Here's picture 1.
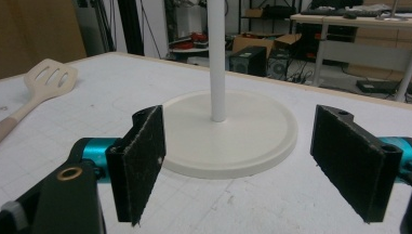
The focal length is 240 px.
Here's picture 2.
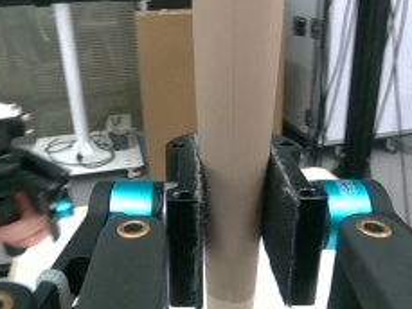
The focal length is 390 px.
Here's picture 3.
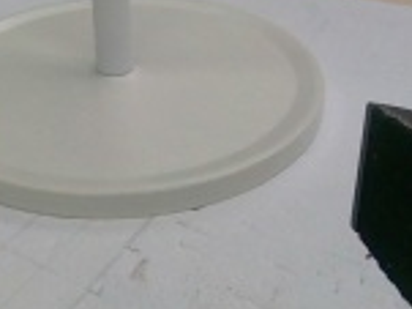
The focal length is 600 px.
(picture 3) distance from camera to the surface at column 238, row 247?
It's about 0.22 m away.
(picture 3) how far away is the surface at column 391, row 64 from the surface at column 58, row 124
Around 0.19 m, point to point.
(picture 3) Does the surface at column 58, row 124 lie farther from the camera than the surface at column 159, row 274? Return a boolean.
true
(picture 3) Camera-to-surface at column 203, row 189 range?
Approximately 0.23 m.
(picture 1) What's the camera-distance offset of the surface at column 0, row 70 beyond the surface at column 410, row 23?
Just about 0.54 m.
